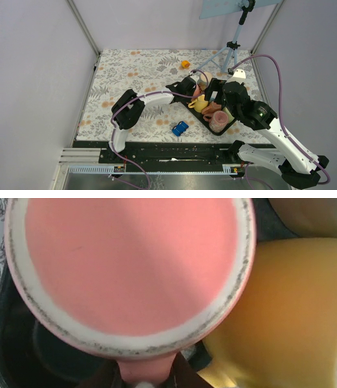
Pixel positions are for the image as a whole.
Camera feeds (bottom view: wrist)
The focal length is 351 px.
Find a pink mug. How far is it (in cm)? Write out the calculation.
Position in the image: (131, 232)
Opposite edges: (5, 233), (255, 233)
Size in pixels = 255 - 5 = 250 px
Actual size ≈ 5.8 cm
Distance = focal length · actual size / size in pixels = 351 · 5.8 / 250 = 8.1 cm
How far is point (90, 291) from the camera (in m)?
0.081
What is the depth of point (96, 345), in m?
0.083
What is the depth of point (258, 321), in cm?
12.4
